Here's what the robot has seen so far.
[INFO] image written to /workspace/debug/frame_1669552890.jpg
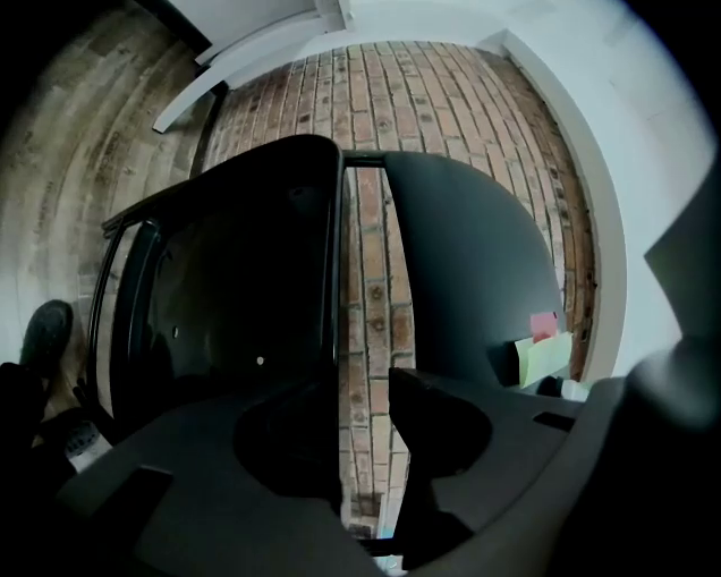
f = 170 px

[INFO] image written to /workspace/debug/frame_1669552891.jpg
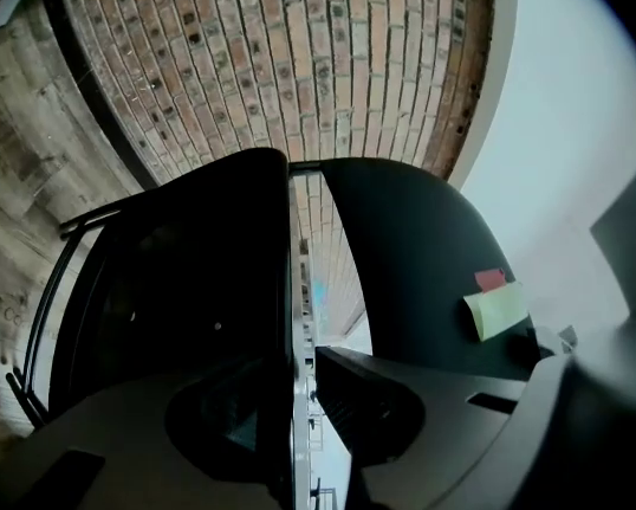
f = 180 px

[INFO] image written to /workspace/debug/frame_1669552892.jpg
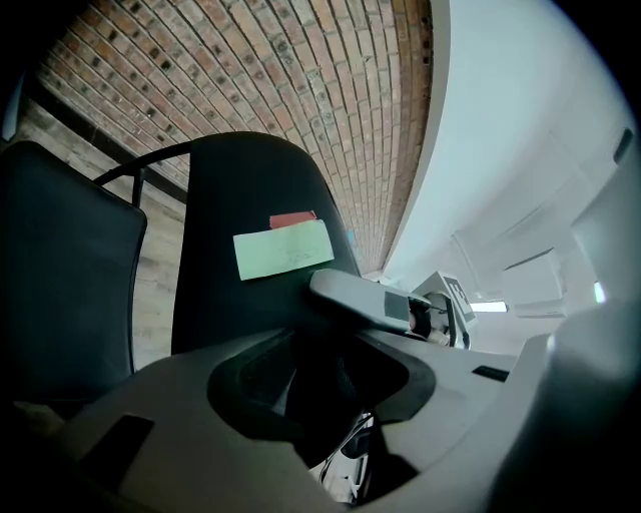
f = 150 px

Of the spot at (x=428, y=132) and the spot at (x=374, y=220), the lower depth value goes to the spot at (x=428, y=132).
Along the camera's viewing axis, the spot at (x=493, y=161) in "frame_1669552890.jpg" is 317 mm out.
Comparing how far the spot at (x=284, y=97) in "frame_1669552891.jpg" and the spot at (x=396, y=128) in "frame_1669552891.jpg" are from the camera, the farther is the spot at (x=396, y=128) in "frame_1669552891.jpg".
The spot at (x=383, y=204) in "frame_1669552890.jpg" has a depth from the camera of 366 mm.
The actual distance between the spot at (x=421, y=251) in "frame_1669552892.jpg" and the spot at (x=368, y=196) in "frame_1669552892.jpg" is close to 2220 mm.
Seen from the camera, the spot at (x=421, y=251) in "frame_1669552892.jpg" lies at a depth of 2601 mm.
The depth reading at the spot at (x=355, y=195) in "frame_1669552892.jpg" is 1066 mm.
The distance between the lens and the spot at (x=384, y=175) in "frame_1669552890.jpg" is 360 mm.
